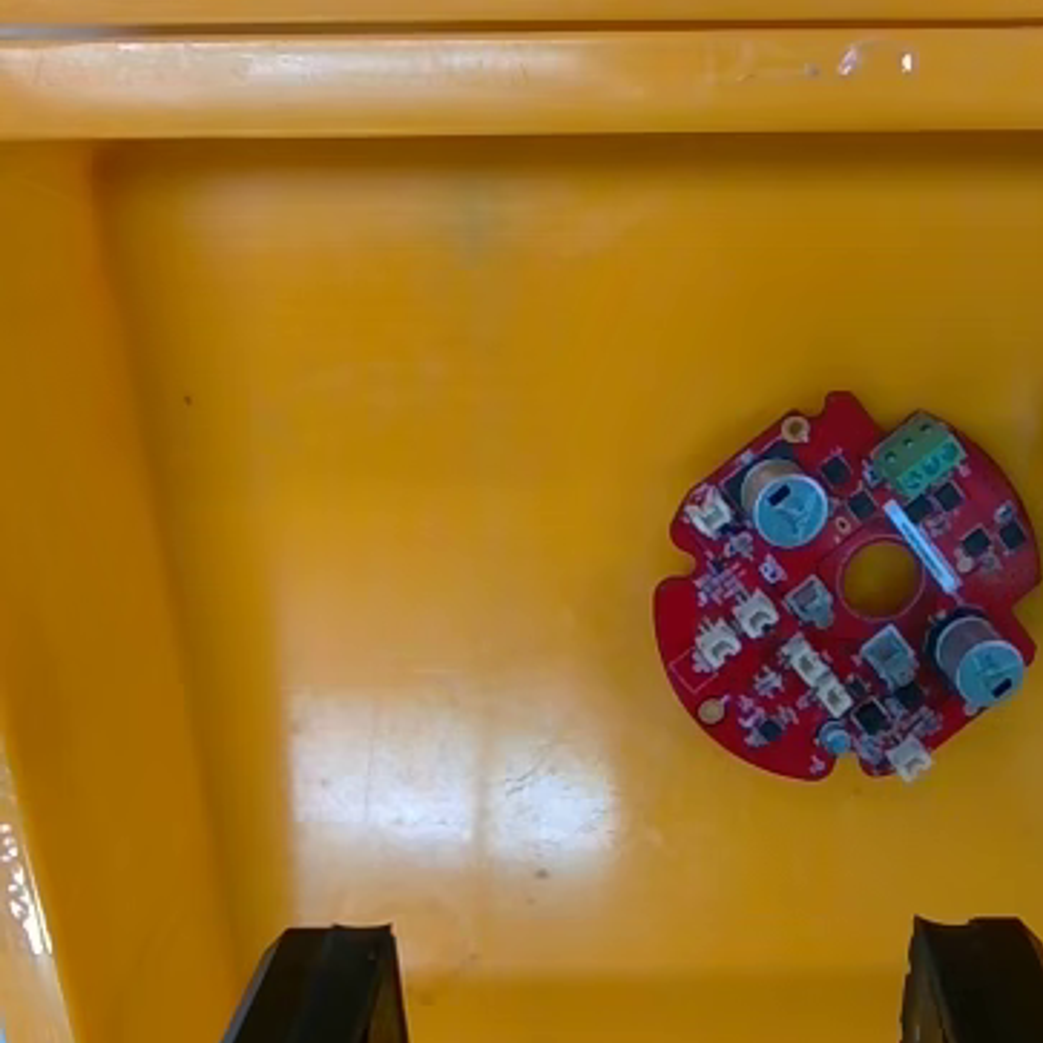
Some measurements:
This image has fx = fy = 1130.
the circuit board at pixel column 768, row 642 span across = 3.5 in.
distance from the yellow bin at pixel column 386, row 208 to the circuit board at pixel column 768, row 642 = 5.0 in.
the circuit board at pixel column 768, row 642 observed depth = 10.2 in.
camera range to the yellow bin at pixel column 386, row 208 = 9.4 in.
